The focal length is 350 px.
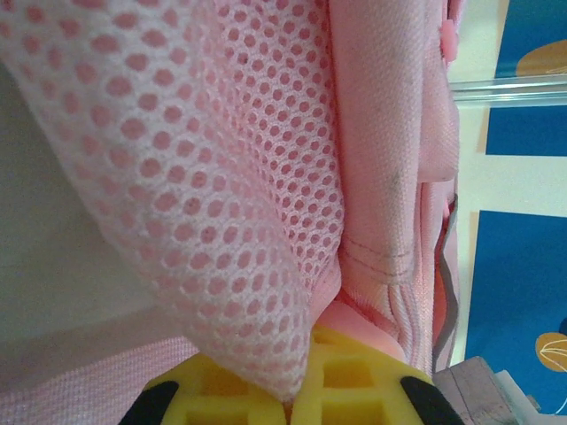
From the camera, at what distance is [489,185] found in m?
0.658

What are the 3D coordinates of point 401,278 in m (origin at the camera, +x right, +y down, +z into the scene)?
(0.031, 0.018, 0.092)

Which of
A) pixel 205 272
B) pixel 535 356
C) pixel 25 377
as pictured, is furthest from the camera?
pixel 535 356

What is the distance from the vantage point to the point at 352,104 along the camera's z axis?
7.6 cm

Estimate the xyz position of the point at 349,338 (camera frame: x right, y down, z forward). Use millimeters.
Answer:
(15, 29, 81)

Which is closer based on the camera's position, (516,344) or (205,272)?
(205,272)

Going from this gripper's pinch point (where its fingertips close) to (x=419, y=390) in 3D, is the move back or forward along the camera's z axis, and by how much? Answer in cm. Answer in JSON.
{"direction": "back", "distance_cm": 3.4}

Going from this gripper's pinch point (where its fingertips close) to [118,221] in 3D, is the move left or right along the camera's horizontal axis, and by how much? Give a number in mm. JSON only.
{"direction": "left", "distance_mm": 24}

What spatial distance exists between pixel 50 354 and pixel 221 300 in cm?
6.8

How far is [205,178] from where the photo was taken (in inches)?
1.92

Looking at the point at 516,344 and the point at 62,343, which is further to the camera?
the point at 516,344

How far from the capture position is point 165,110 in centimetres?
4.4

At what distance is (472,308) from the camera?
0.634 metres

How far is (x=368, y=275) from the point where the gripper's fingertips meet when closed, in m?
0.028

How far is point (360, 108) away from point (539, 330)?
0.701 meters

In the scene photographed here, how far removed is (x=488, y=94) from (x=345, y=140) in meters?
0.733

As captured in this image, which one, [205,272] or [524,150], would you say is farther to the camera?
[524,150]

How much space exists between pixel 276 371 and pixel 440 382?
0.348 feet

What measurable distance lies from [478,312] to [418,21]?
2.256ft

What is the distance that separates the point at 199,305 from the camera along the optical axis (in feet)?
0.173

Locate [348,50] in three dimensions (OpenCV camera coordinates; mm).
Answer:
(13, -33, 71)

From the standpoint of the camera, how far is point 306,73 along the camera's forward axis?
75mm

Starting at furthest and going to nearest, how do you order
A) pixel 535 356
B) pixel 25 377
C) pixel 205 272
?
pixel 535 356
pixel 25 377
pixel 205 272

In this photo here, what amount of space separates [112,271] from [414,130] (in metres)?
0.087

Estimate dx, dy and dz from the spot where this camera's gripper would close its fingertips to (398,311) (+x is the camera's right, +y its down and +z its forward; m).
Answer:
(0.031, -0.006, 0.006)

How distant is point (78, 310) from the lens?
0.309 ft

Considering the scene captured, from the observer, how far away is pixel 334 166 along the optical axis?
8.4 centimetres
